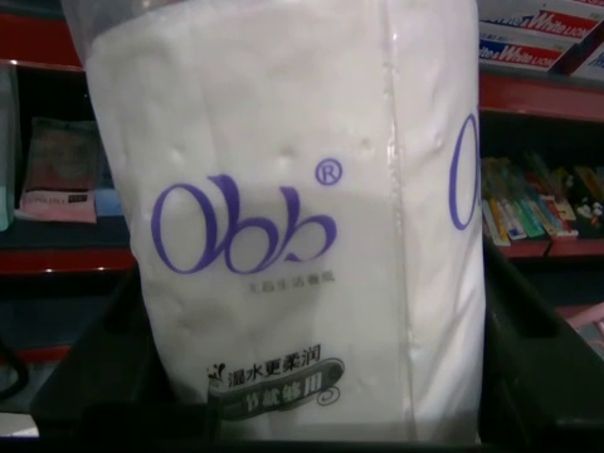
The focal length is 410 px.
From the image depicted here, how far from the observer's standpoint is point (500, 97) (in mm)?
469

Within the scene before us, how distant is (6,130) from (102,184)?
159 millimetres

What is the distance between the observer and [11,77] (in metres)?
0.612

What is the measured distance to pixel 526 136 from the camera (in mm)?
1038

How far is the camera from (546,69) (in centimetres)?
49.6

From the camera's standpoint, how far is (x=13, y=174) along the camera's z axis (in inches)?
24.58

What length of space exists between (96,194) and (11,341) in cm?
48.7

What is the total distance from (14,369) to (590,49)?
118.3cm

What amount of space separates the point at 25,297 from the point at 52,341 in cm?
12.3

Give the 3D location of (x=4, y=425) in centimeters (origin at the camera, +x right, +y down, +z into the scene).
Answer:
(-62.7, 42.0, 82.0)

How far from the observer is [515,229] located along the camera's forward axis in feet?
3.011

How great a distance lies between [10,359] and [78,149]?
0.526m

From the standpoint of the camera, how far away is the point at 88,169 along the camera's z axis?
0.685 m

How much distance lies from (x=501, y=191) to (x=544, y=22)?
0.587 metres

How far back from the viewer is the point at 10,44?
305mm

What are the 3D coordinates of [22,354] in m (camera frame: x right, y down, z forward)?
(-0.633, 0.289, 0.884)

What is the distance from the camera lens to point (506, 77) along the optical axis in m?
0.470

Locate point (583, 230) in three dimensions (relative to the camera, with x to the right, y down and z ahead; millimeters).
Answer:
(657, 10, 990)
